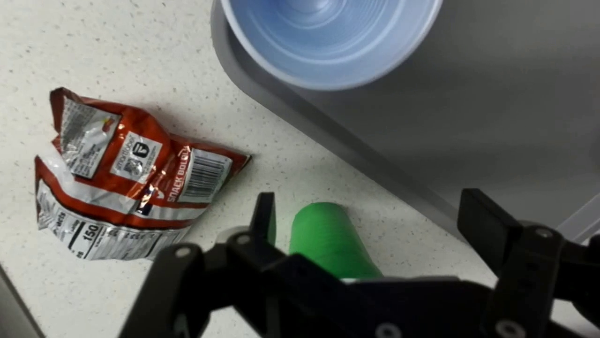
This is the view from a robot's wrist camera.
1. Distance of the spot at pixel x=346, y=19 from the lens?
22.9 cm
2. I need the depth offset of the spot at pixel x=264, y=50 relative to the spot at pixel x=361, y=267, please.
-6.4 cm
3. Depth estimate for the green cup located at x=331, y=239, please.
25.1 cm
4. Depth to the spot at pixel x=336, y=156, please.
29.5 cm
